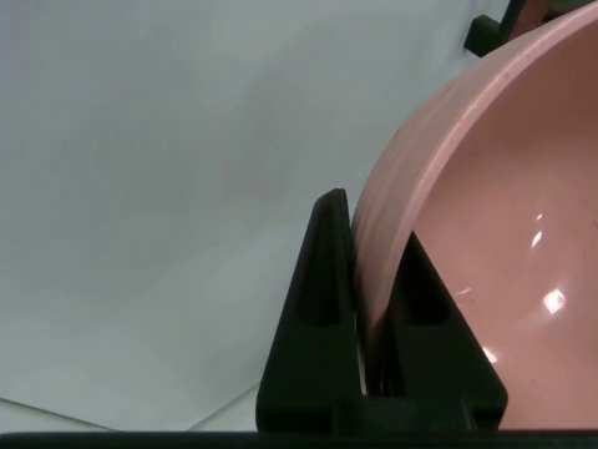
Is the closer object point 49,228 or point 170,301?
point 49,228

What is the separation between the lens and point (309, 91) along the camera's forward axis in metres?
0.21

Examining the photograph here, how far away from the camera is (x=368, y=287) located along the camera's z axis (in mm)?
90

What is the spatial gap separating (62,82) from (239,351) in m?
0.30

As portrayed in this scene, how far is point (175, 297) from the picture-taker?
0.853 ft

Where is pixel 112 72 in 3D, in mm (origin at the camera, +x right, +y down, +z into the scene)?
(-62, -51, 143)

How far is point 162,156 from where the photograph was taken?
0.589ft

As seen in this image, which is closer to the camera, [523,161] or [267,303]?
[523,161]

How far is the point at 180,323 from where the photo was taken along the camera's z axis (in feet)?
0.94

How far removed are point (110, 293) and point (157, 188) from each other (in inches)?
2.78

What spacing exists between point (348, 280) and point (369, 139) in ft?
0.63

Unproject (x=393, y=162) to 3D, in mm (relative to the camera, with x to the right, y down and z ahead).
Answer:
(24, -16, 103)

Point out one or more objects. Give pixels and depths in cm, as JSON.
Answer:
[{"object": "bowl", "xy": [579, 225], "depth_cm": 15.6}]

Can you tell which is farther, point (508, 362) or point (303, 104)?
point (303, 104)

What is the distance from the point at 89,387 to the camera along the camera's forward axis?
27.3 cm

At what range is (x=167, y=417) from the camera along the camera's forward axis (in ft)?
1.29

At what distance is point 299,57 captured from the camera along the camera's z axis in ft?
0.61

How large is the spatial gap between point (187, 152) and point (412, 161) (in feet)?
0.40
